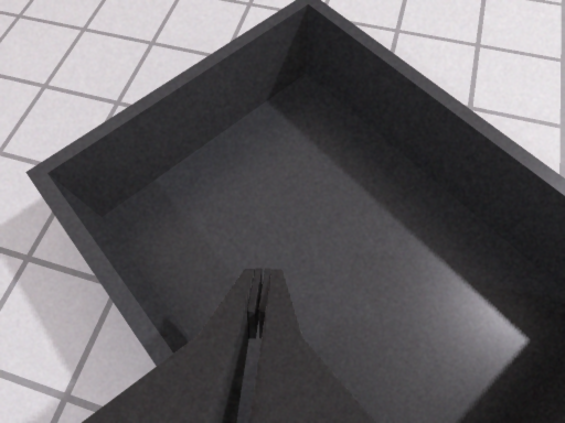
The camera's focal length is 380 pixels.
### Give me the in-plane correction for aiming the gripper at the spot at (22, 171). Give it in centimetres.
left: 14.8, up: 1.2

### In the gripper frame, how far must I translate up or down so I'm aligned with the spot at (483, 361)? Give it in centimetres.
down: 5.6

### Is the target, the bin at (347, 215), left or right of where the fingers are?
right

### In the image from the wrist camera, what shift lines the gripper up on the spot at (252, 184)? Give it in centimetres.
left: 1.3, up: 0.7

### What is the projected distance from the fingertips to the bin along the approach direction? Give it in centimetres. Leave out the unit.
7.7

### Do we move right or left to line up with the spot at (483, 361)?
right

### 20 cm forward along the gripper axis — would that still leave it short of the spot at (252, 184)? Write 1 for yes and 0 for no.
0

